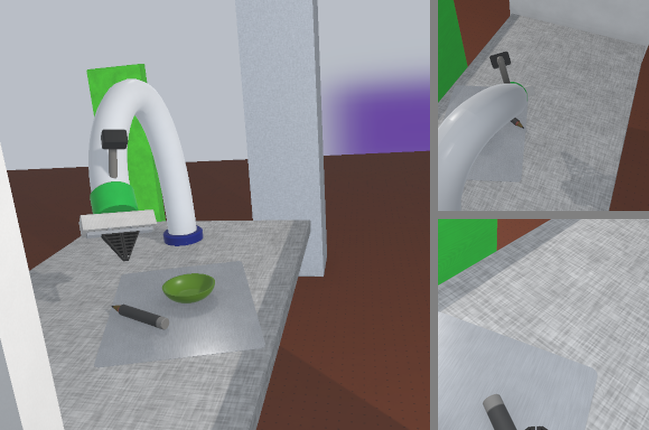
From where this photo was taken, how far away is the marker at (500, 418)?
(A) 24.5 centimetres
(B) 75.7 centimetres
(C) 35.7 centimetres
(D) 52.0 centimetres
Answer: (A) 24.5 centimetres
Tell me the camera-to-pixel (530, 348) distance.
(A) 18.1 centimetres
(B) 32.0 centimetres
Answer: (B) 32.0 centimetres
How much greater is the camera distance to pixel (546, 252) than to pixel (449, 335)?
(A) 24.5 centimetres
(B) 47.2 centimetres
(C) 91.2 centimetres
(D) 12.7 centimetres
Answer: (D) 12.7 centimetres
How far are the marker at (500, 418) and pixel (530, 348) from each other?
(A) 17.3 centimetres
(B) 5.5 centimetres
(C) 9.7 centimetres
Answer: (C) 9.7 centimetres
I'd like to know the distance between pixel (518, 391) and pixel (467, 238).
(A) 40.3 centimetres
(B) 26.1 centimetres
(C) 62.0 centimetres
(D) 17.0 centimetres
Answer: (C) 62.0 centimetres
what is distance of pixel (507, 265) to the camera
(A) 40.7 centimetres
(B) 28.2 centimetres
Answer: (A) 40.7 centimetres
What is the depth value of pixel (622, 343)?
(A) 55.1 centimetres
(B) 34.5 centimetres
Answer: (B) 34.5 centimetres
